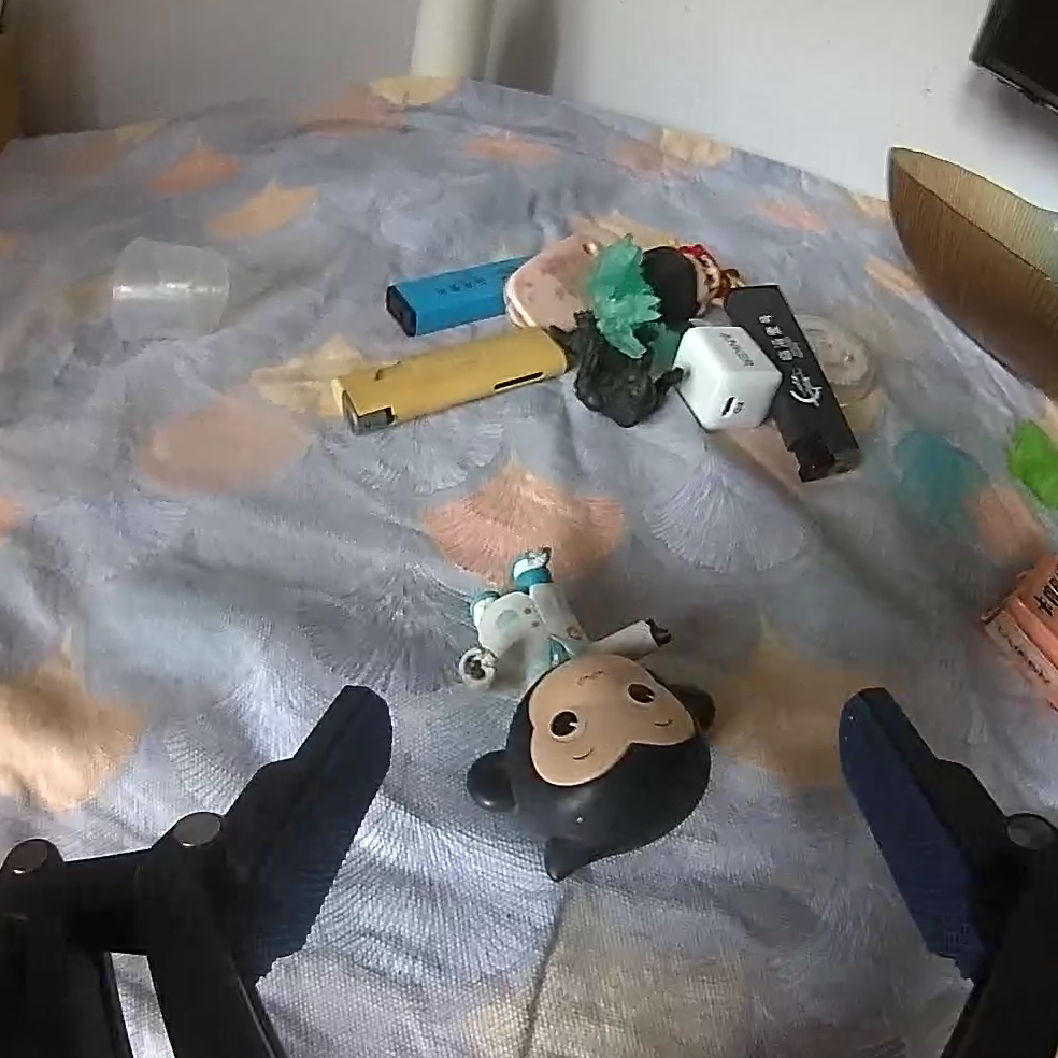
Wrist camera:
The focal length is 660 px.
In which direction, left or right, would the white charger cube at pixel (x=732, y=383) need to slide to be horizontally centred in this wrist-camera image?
left

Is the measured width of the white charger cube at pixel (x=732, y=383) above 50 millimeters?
no

